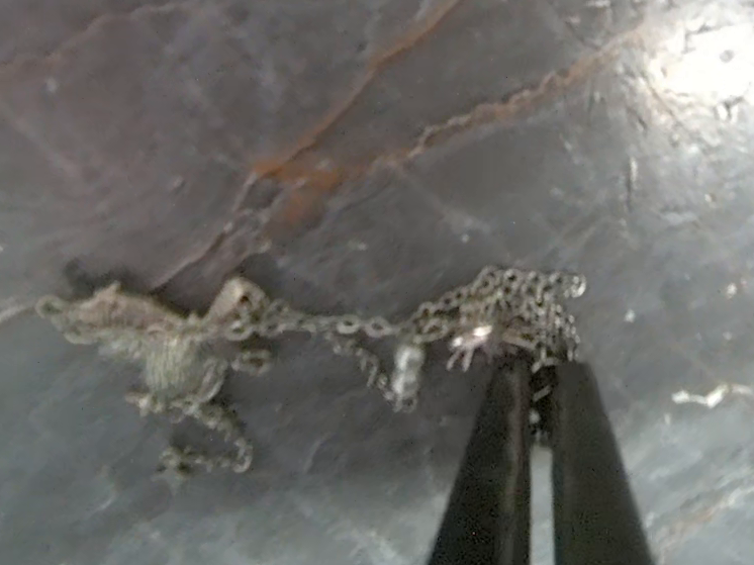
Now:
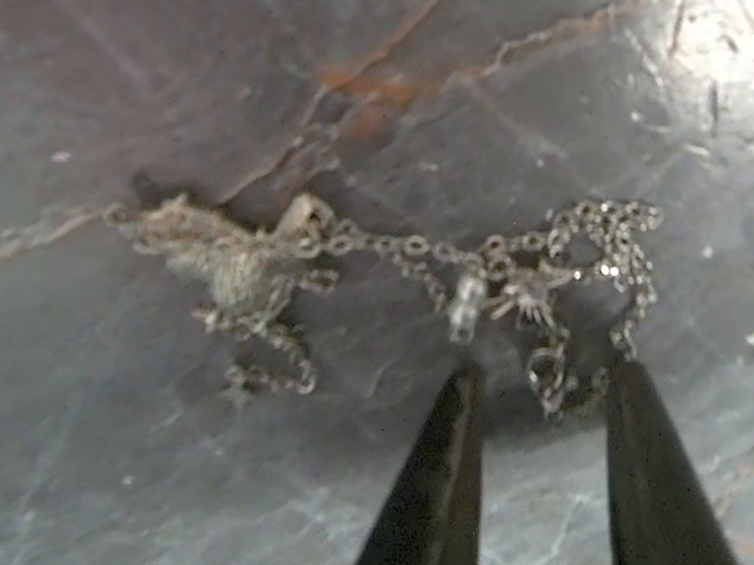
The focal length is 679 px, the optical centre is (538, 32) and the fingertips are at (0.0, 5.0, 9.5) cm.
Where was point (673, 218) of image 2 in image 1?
[595, 285]
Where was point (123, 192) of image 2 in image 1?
[56, 282]
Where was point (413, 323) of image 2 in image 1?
[347, 398]
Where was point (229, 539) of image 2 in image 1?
out of view
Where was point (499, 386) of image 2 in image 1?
[433, 455]
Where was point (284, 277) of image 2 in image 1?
[216, 359]
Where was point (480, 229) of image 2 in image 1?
[410, 303]
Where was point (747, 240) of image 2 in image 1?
[666, 303]
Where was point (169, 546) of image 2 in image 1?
out of view
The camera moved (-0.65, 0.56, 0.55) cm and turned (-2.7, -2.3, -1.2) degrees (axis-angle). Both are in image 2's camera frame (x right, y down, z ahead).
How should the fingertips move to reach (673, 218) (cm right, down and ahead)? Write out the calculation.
Match in image 1: (595, 285)
Lens distortion: small
With the camera's turn undone = (595, 285) rotated by (2.7, 2.3, 1.2) degrees = (616, 251)
Shift in x = 616 - 673 = -57 px
Pixels from centre = 616 - 538 = 78 px
Depth = (focal length * move right - pixels from centre * move ahead) / shift = (679 * (-0.65) - 78 * 0.55) / (-57) = (-441.35 - 42.9) / (-57) = -484.25 / (-57) = 8.5 cm
Right of the camera = (x - centre x) * depth / focal length = (673 - 538) * 8.5 / 679 = 1.7 cm
Down from the camera = (y - centre y) * depth / focal length = (218 - 32) * 8.5 / 679 = 2.3 cm
From the fingertips = (right, down, depth) - fingertips = (1.7, 2.3, 8.5) - (0.0, 5.0, 9.5) = (1.7, -2.7, -1.0) cm
If I closed now, would that point be between the fingertips? no
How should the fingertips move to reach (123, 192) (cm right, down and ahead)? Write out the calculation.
Match in image 1: (56, 282)
Lens distortion: small, but non-square pixels can throw off triangulation
Depth ~ 7.9 cm
Right of the camera = (x - centre x) * depth / focal length = (123 - 538) * 7.9 / 679 = -4.8 cm
Down from the camera = (y - centre y) * depth / focal length = (192 - 32) * 7.9 / 679 = 1.9 cm
From the fingertips = (right, down, depth) - fingertips = (-4.8, 1.9, 7.9) - (0.0, 5.0, 9.5) = (-4.8, -3.1, -1.6) cm
If I closed now, would that point be between the fingertips? no
